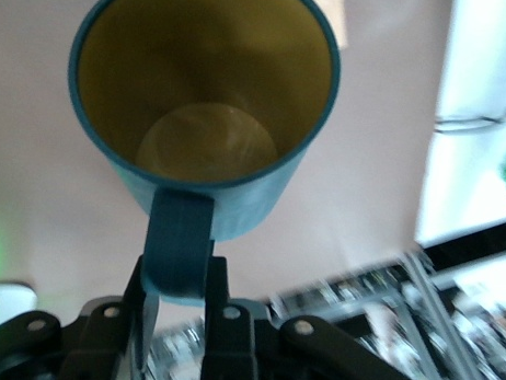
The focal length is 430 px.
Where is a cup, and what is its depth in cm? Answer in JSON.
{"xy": [205, 77], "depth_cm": 18.1}
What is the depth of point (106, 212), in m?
0.803
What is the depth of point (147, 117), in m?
0.185
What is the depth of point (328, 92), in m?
0.123
